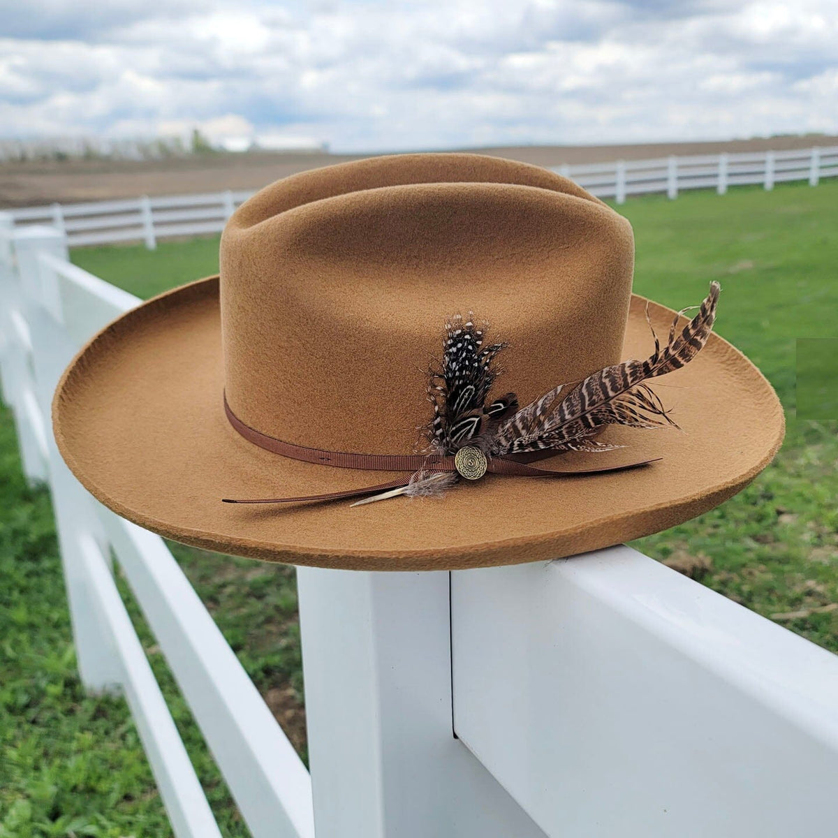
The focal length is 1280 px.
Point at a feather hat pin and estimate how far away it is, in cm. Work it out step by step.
Location: (549, 410)
Endpoints: (355, 503), (702, 347)
Apparent size = sqrt((702 - 355)^2 + (503 - 347)^2) = 380 px
Actual size ≈ 17.3 cm
Distance = focal length * actual size / apparent size = 1280 * 17.3 / 380 = 58.3 cm
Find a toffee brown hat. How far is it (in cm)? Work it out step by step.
Location: (364, 376)
Endpoints: (58, 390), (751, 365)
Apparent size = sqrt((751 - 58)^2 + (390 - 365)^2) = 693 px
Actual size ≈ 33.7 cm
Distance = focal length * actual size / apparent size = 1280 * 33.7 / 693 = 62.2 cm
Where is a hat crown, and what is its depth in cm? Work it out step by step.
Location: (398, 292)
Endpoints: (223, 332), (633, 241)
Apparent size = sqrt((633 - 223)^2 + (332 - 241)^2) = 420 px
Actual size ≈ 20.3 cm
Distance = focal length * actual size / apparent size = 1280 * 20.3 / 420 = 61.9 cm
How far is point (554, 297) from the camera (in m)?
0.605
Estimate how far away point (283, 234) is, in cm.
61.9
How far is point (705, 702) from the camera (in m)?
0.436
